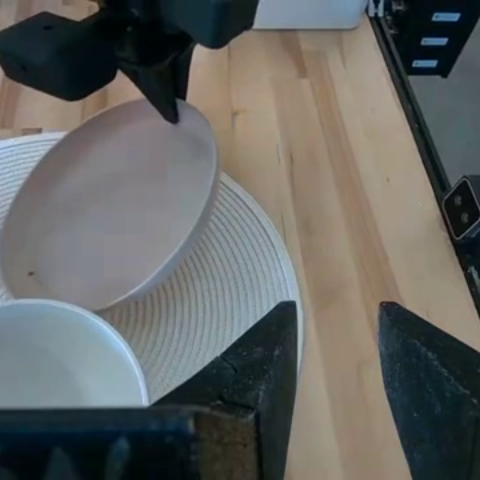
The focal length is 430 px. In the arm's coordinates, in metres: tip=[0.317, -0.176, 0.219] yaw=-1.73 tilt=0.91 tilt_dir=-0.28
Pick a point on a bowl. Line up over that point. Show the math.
Bowl: pixel (111, 208)
Going straight down, the gripper lands at: (264, 438)
Error right in the picture ≈ -0.132 m
Error up in the picture ≈ 0.162 m
Picture right, in the arm's axes = (cos(yaw), sin(yaw)) = (cos(-1.73), sin(-1.73)) = (-0.159, -0.987)
Picture up, in the arm's axes = (-sin(yaw), cos(yaw)) = (0.987, -0.159)
Move = error right × picture right + error up × picture up = -0.132 × (-0.159, -0.987) + 0.162 × (0.987, -0.159) = (0.181, 0.105) m
New position = tip + move = (0.317, -0.176) + (0.181, 0.105) = (0.498, -0.071) m
Distance to move = √(0.181² + 0.105²) = 0.209 m
Lined up before moving (within 0.02 m)? 0.209 ≥ 0.02, so no
